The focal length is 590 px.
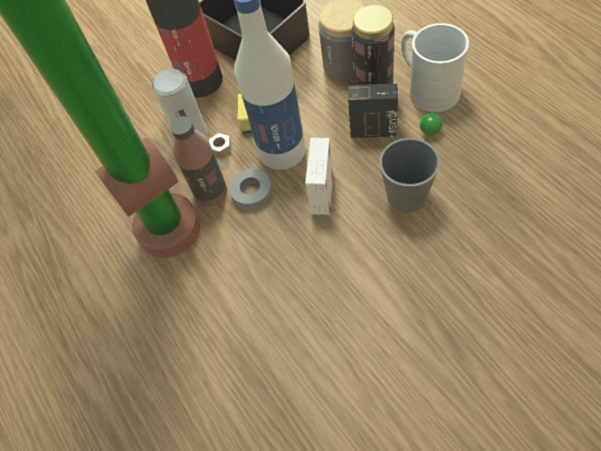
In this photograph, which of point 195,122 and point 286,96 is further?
point 195,122

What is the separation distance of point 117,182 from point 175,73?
0.225m

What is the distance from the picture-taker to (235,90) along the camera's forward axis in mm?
1024

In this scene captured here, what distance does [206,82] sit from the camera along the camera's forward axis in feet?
3.285

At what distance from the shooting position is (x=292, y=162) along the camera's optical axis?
921 millimetres

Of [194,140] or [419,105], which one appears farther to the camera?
[419,105]

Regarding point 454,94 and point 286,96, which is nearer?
point 286,96

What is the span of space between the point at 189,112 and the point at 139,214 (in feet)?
0.623

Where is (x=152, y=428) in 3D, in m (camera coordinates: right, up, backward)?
(-0.189, -0.258, -0.751)

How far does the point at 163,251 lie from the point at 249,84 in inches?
10.67

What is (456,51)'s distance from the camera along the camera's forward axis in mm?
920

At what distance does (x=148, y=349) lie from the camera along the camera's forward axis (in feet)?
2.639

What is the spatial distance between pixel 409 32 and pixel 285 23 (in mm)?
209

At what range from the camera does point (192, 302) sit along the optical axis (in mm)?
832

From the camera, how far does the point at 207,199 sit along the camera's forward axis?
2.937ft

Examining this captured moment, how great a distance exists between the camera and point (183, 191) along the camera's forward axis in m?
0.929

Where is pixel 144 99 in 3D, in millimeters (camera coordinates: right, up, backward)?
(-275, 222, -1039)
